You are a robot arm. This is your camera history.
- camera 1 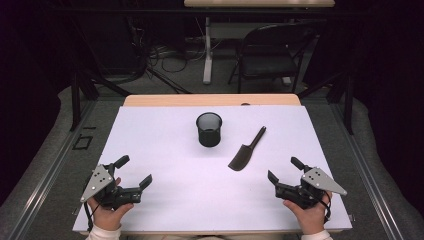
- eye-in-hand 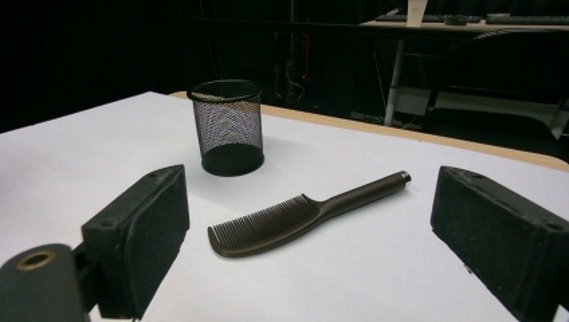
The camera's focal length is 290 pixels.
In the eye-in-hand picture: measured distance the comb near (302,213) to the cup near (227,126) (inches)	5.1
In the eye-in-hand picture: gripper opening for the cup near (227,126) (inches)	2.9
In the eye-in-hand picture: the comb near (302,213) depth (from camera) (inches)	11.1
